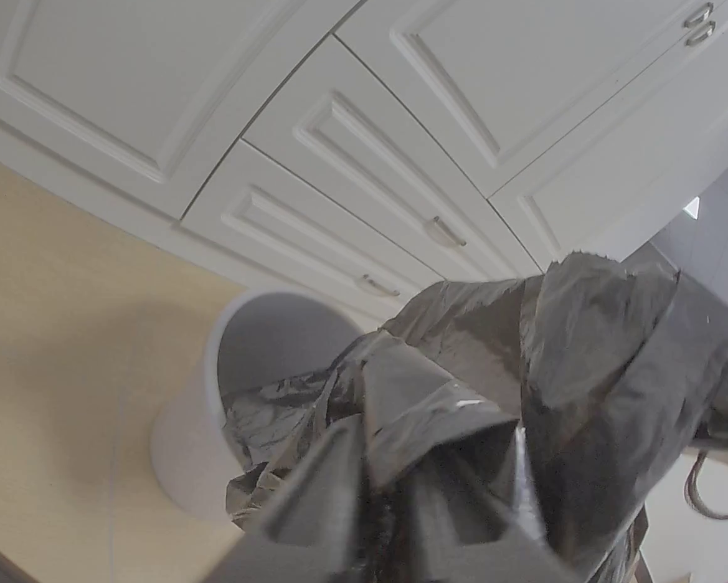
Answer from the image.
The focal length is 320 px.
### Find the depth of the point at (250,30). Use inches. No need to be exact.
Approx. 11 in.

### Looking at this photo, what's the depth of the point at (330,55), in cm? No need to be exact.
Approx. 33 cm.

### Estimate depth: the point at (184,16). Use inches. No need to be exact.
Approx. 10 in.

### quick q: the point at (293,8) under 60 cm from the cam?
Yes.

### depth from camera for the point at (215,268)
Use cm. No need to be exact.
Approx. 57 cm.

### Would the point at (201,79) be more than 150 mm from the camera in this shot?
Yes.

